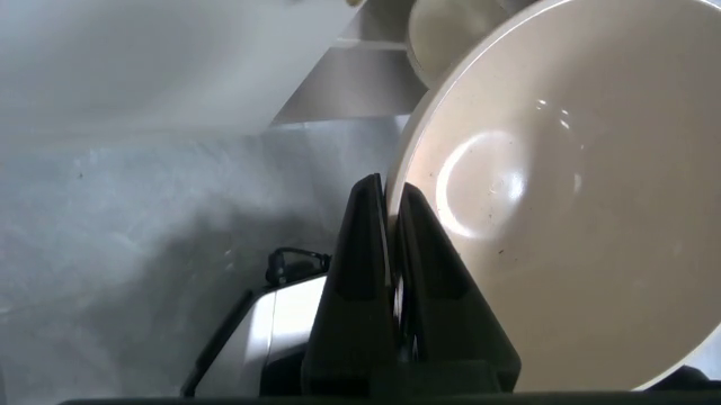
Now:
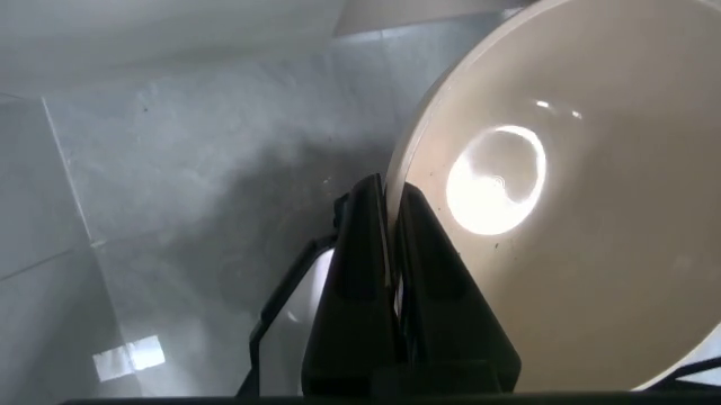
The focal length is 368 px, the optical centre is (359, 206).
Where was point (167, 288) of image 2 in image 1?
[78, 357]
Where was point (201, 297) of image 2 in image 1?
[116, 365]
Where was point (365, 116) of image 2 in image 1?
[289, 189]
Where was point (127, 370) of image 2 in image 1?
out of view
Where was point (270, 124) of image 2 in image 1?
[204, 193]
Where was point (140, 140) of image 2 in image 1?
[71, 204]
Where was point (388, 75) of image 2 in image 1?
[308, 157]
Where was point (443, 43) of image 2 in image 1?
[351, 134]
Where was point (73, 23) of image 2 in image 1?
[80, 103]
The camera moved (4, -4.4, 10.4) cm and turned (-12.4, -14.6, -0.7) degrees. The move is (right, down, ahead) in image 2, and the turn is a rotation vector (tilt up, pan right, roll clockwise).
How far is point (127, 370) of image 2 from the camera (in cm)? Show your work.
Match in image 1: out of view, so can't triangulate
Depth by eye ~ 65.8 cm
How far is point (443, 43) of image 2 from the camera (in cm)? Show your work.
Match in image 1: (351, 134)
Lens distortion: small
Corrected for the turn = (351, 134) rotated by (12.4, 14.6, 0.7) degrees = (451, 43)
Disparity in x = 451 - 443 = 8 px, too small to triangulate
Depth by eye ~ 66.4 cm
